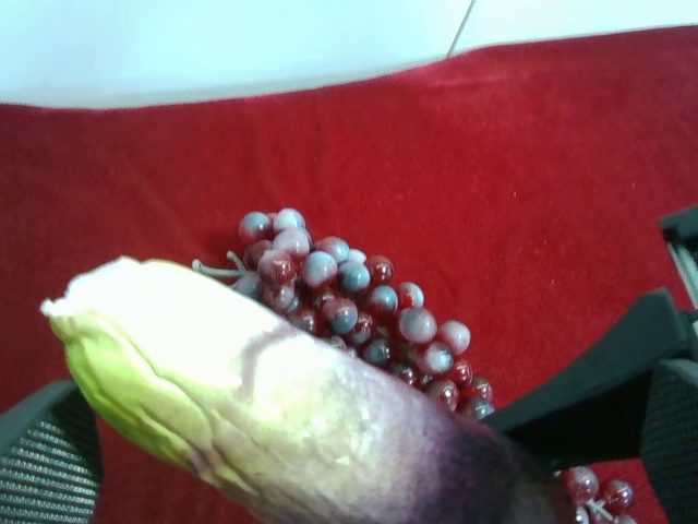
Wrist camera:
### Give the depth of point column 646, row 61 relative to the camera. In metres, please.
The depth is 0.624 metres.

### How far from the camera would you say point column 302, row 207 is, in metres?
Approximately 0.431 metres.

### Camera distance of point column 497, row 171, in metres?
About 0.495 metres from the camera.

### Based on this photo, what's the distance between point column 302, row 207 and point column 326, row 431, in metres?
Straight line: 0.325 metres.

### how far between point column 652, row 431 and point column 646, row 61
In metres, please.
The distance is about 0.590 metres.

### Depth-wise, point column 652, row 431 or point column 636, row 245: which comes first?
Point column 652, row 431 is nearer the lens.

### depth from camera for point column 626, row 385
In metres, please.
The camera is 0.132 metres from point column 626, row 385.

